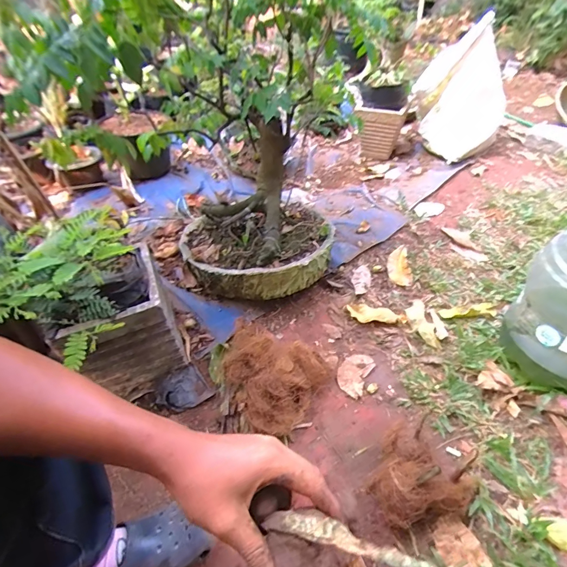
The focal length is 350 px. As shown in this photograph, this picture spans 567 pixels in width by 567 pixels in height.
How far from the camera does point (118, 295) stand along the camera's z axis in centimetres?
64.9

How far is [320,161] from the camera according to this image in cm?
165.9

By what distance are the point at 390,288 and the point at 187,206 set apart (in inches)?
31.80

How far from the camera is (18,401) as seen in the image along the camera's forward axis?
0.275m

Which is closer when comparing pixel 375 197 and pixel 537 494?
pixel 537 494

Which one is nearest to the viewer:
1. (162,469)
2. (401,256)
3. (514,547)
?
(162,469)

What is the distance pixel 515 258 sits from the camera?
1133mm

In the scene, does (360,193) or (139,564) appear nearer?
(139,564)

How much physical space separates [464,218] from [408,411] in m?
0.831

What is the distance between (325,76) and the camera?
1.078m

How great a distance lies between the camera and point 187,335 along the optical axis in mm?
904

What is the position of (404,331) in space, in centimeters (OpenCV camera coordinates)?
(32.0, 12.7, 93.7)

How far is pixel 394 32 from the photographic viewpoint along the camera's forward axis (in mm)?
1923

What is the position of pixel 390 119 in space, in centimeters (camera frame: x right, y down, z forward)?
(46.0, -70.9, 152.7)

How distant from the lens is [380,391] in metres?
0.831

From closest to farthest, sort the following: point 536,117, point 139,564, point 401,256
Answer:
1. point 139,564
2. point 401,256
3. point 536,117

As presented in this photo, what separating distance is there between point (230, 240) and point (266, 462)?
0.741 m

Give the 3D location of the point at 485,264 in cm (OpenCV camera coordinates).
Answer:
(63.9, -6.1, 111.8)

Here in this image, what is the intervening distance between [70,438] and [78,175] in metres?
1.321

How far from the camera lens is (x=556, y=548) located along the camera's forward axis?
24.08 inches

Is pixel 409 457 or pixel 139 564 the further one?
pixel 409 457

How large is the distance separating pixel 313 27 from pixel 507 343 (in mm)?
846

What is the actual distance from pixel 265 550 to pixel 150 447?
0.411 feet
